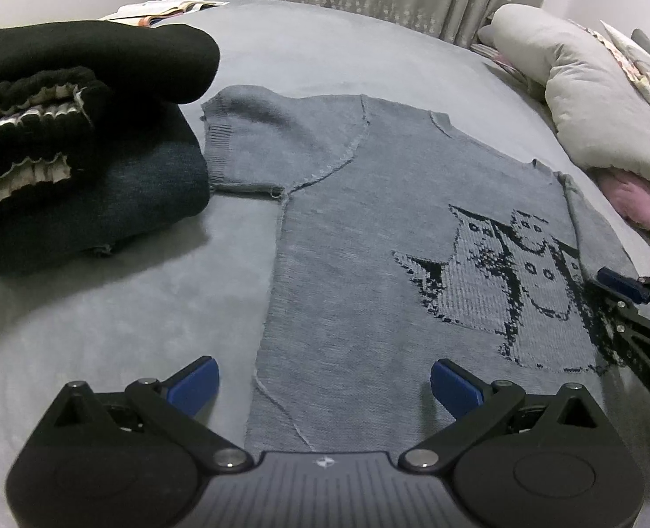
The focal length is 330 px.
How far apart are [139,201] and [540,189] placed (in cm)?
41.0

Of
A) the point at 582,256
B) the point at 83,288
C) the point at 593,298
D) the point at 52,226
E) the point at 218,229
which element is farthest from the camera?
the point at 582,256

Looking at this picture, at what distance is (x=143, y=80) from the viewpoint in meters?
0.125

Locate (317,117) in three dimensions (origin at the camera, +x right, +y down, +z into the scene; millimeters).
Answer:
(-7, -144, 299)

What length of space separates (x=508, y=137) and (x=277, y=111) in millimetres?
375

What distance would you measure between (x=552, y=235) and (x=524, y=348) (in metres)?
0.161

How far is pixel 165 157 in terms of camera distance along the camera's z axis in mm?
155

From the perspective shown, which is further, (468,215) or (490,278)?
(468,215)

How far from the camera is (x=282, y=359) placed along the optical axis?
0.480 feet

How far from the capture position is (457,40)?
5.657 feet

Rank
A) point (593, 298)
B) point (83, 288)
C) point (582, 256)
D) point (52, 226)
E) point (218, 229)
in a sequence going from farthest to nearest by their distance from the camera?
point (582, 256)
point (593, 298)
point (218, 229)
point (83, 288)
point (52, 226)

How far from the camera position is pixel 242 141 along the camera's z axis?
0.811 ft

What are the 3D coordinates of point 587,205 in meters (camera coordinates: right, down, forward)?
(0.350, -0.084, 0.329)

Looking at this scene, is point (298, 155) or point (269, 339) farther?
point (298, 155)

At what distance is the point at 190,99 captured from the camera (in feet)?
0.506

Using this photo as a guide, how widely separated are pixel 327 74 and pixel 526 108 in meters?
0.560

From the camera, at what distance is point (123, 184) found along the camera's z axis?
0.142 meters

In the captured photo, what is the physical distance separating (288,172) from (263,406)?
0.163 meters

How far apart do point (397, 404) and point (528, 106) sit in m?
0.867

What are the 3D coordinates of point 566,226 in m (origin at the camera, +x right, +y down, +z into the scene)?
(0.269, -0.046, 0.292)

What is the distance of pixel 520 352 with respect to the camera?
17.5cm

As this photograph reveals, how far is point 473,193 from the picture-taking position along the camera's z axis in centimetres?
27.8
